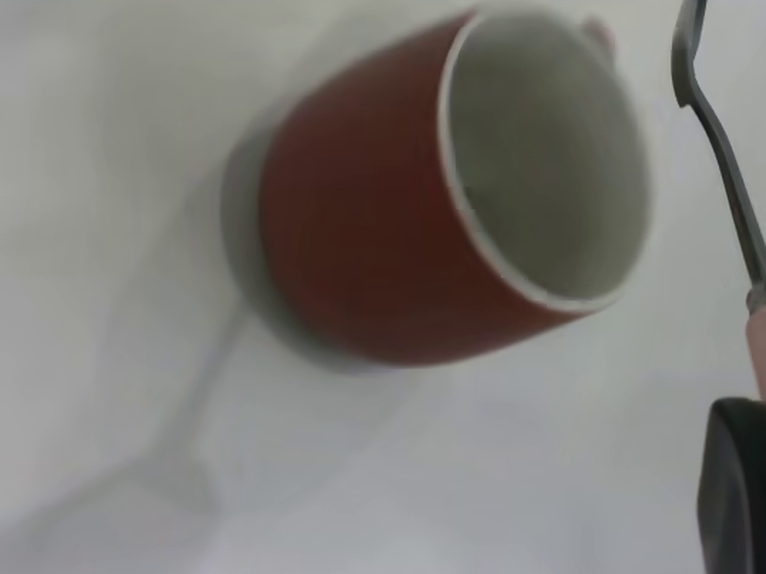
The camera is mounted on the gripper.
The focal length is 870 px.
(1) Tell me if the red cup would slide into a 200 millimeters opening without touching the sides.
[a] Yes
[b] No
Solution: [a]
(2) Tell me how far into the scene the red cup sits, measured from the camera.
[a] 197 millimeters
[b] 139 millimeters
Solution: [a]
